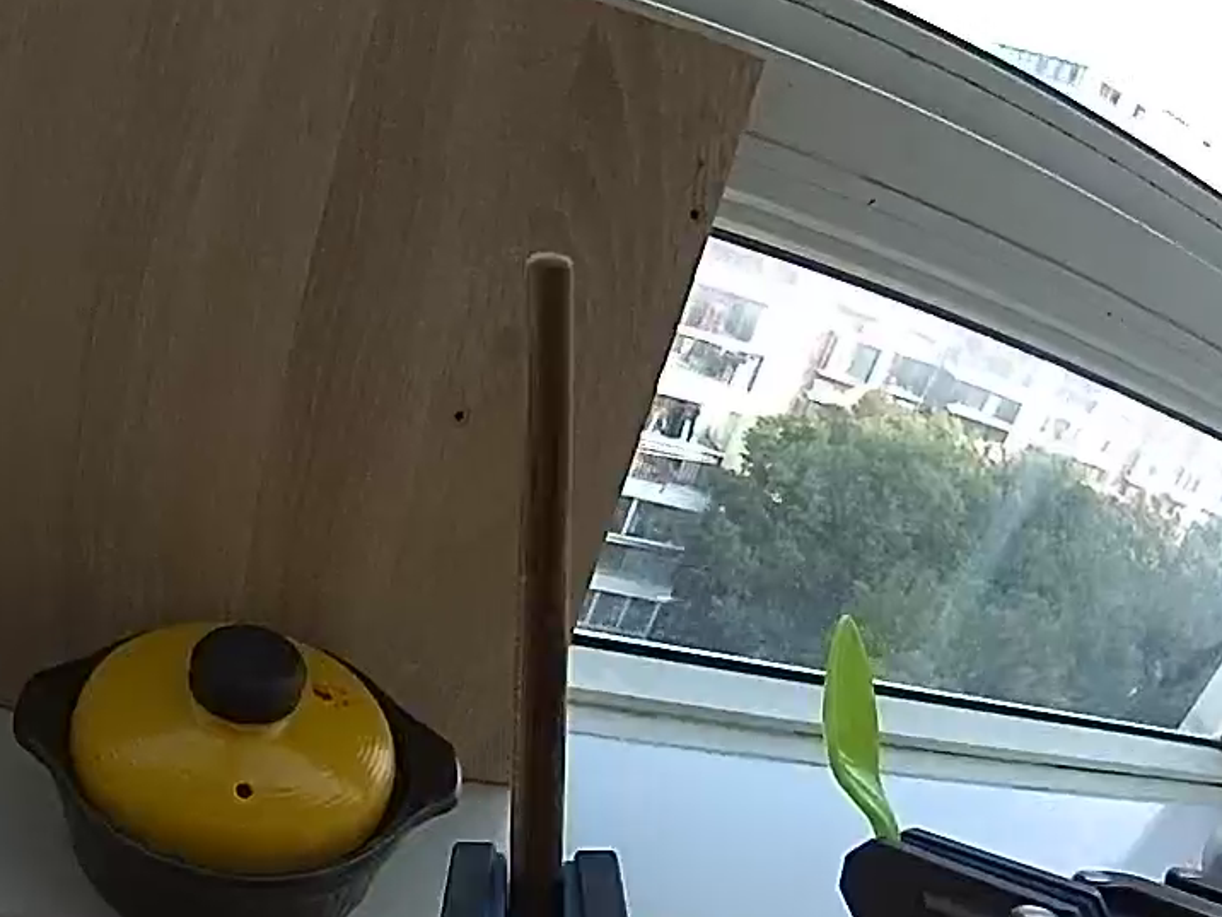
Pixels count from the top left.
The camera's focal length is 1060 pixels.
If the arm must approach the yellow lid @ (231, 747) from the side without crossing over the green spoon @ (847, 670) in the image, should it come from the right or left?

left

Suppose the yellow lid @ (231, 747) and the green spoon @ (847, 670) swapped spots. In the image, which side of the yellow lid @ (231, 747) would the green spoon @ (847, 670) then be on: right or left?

left

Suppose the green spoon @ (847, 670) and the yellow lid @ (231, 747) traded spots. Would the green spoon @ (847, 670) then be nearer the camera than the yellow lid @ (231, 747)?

no

